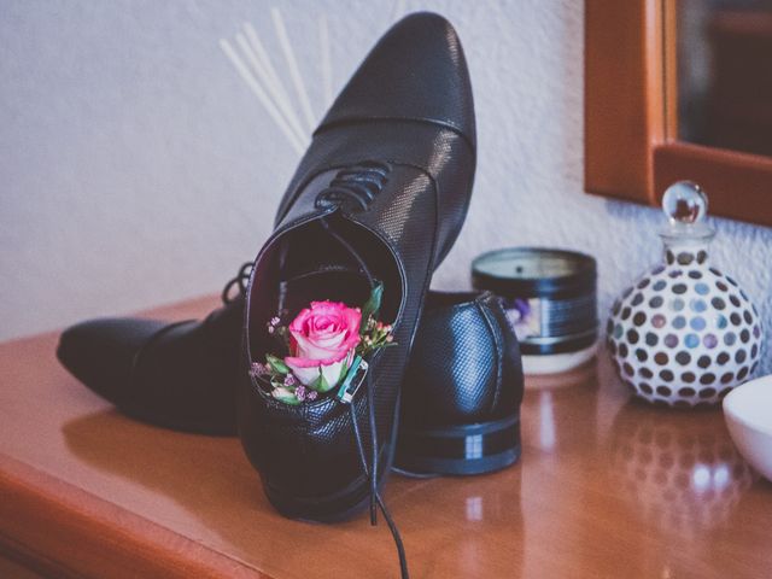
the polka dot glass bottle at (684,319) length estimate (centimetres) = 12.1
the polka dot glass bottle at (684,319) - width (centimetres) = 8.1
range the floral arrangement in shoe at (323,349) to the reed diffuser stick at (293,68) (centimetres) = 47.1
